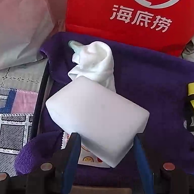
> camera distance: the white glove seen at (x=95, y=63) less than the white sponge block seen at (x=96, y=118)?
no
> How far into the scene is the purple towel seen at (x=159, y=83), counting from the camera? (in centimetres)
about 26.0 cm
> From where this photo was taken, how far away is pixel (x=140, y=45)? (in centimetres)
about 25.2 cm
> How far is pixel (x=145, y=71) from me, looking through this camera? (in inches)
about 10.5 in
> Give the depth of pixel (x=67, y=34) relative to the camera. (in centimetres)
about 22.9 cm
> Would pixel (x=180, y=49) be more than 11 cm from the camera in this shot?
yes
